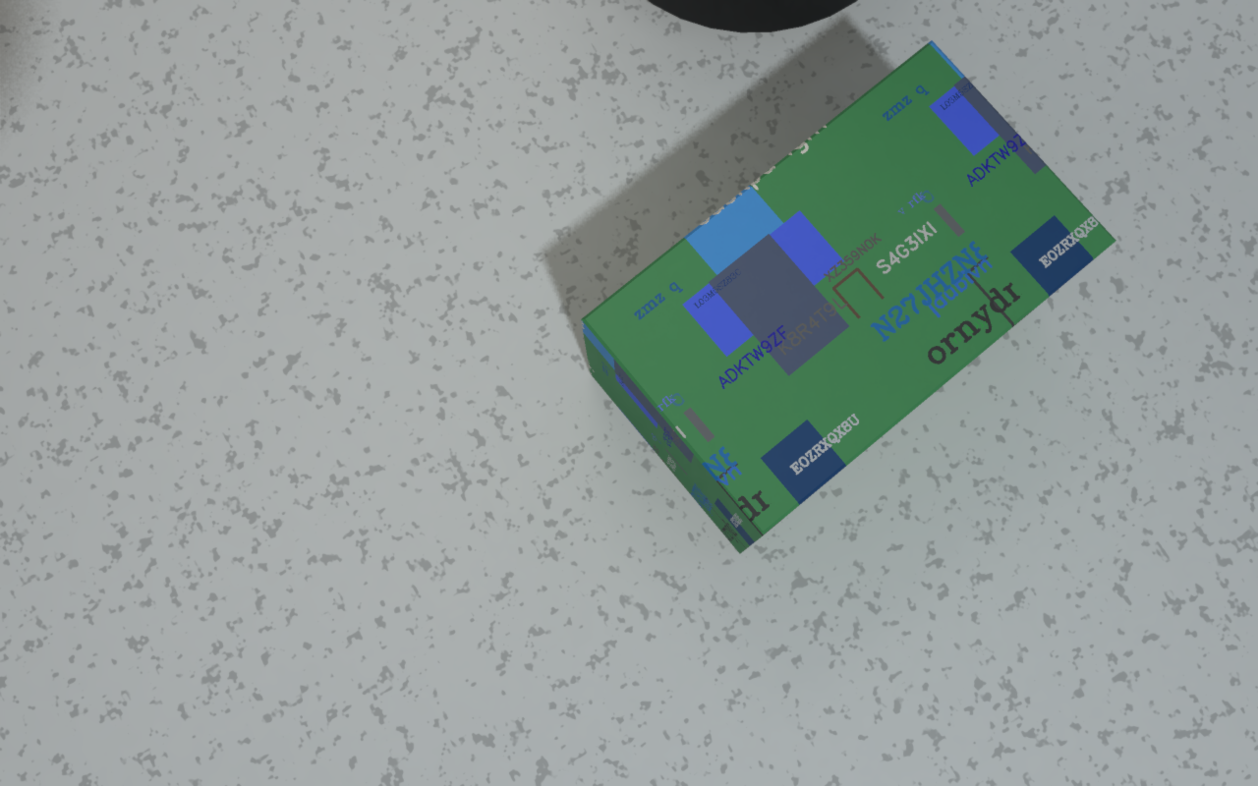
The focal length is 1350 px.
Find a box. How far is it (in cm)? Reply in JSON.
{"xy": [837, 294], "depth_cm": 33.9}
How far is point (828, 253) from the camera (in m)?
0.34
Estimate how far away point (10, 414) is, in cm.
40.9
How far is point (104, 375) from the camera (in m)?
0.41
